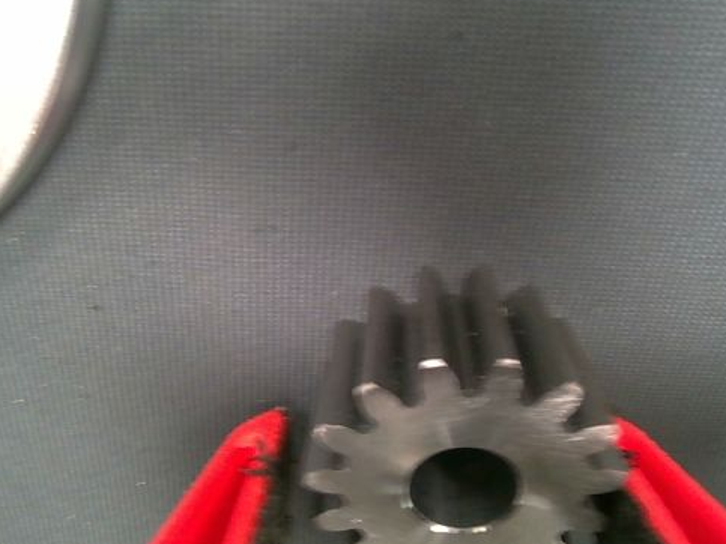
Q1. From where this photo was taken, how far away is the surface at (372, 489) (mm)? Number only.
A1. 77

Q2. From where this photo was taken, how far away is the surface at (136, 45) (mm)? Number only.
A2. 74

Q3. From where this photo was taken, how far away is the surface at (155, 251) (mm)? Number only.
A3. 87

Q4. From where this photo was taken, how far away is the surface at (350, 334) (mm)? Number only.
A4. 89

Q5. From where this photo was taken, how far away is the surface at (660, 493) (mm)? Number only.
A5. 73

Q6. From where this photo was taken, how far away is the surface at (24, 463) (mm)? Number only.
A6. 108

